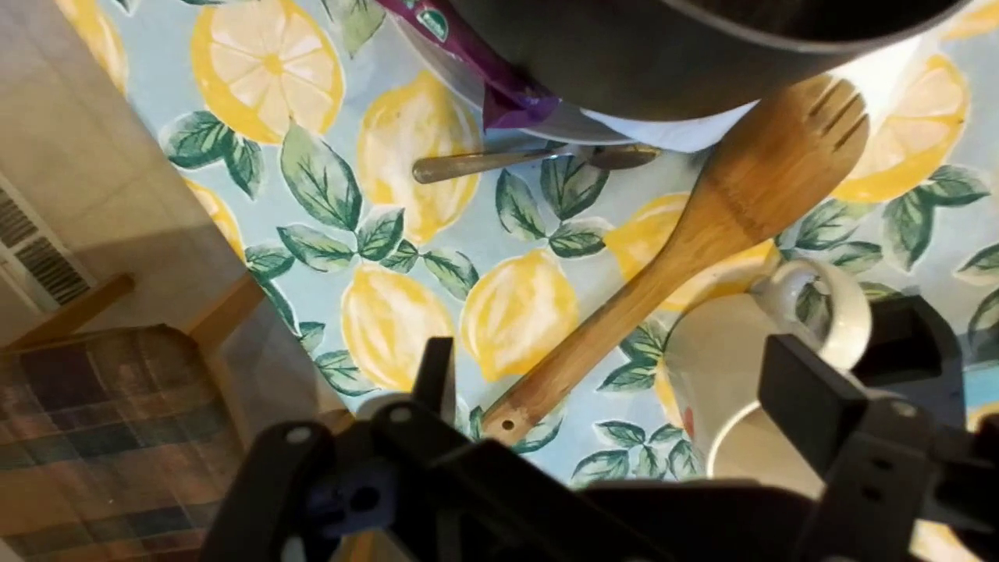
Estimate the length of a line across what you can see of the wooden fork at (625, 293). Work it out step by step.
Physical span ≈ 26.7 cm
Edges: (484, 417), (859, 92)
Span in the image = sqrt((859 - 484)^2 + (417 - 92)^2) = 496 px
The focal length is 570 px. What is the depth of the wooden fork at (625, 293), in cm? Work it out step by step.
Distance = focal length * physical span / span in the image = 570 * 26.7 / 496 = 30.7 cm
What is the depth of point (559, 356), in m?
0.332
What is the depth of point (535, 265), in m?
0.320
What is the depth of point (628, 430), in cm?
35.8
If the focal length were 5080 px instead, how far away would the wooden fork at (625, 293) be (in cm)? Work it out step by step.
Distance = focal length * physical span / span in the image = 5080 * 26.7 / 496 = 273.5 cm
